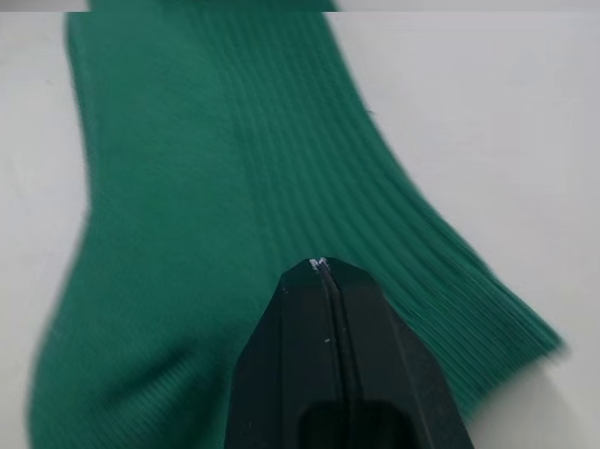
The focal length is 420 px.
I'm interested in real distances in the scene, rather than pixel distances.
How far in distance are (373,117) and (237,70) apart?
0.158 ft

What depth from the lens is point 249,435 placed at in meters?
0.055

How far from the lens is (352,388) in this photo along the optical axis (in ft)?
0.192

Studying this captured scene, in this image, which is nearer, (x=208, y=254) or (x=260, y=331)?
(x=260, y=331)

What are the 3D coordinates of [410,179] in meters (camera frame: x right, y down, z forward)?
(0.030, -0.012, 0.115)

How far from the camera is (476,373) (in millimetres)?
93

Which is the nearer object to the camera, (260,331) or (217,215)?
(260,331)

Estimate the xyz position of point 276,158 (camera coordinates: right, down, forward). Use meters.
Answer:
(-0.007, -0.019, 0.121)

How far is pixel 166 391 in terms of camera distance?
2.94 inches

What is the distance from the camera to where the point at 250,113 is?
129mm

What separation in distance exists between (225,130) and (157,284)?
5.4cm

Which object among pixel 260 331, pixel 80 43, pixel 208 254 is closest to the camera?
pixel 260 331

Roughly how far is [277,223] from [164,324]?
0.130ft

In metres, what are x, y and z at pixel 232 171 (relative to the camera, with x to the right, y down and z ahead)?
(-0.019, -0.015, 0.117)

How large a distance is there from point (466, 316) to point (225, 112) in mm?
88

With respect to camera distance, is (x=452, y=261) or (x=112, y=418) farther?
(x=452, y=261)

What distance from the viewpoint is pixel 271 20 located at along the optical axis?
146 millimetres

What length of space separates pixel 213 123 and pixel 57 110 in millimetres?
51

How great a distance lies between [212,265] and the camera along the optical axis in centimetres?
9.8

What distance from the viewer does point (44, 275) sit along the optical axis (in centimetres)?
10.0

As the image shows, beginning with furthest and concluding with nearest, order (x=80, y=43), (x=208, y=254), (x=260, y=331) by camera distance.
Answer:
(x=80, y=43), (x=208, y=254), (x=260, y=331)

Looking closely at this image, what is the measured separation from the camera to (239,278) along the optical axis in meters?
0.097

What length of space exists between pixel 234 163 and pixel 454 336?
0.072m
